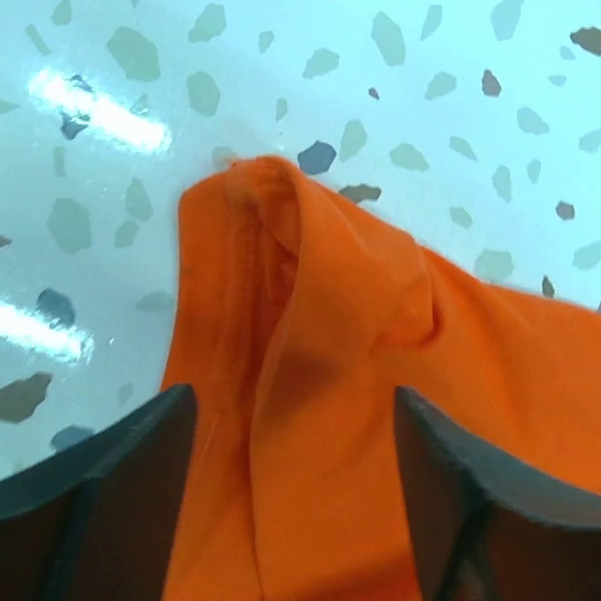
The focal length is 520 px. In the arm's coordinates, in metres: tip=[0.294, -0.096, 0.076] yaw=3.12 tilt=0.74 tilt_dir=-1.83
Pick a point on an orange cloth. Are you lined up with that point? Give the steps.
Orange cloth: pixel (314, 306)
Spot straight below the gripper: (271, 361)
Offset right in the picture ≈ 0.013 m
Offset up in the picture ≈ 0.021 m
Picture right, in the arm's axes = (cos(yaw), sin(yaw)) = (cos(3.12), sin(3.12)) = (-1.000, 0.022)
Picture up, in the arm's axes = (-sin(yaw), cos(yaw)) = (-0.022, -1.000)
Move = offset right · picture right + offset up · picture up = 0.013 · (-1.000, 0.022) + 0.021 · (-0.022, -1.000) = (-0.013, -0.021) m
New position = tip + move = (0.294, -0.096) + (-0.013, -0.021) = (0.281, -0.117) m
Distance to move = √((-0.013)² + (-0.021)²) = 0.025 m
Lined up (within 0.02 m)? 0.025 ≥ 0.02, so no
